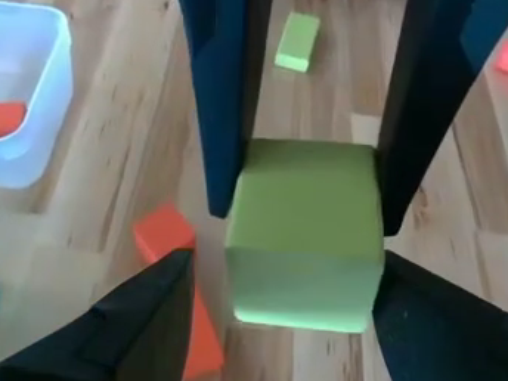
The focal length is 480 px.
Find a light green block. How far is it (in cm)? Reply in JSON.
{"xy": [306, 225], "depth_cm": 8.7}
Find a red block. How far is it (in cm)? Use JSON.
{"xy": [164, 232], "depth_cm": 30.2}
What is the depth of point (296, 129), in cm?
39.7
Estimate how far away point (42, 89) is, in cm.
31.8
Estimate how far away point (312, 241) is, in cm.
8.6
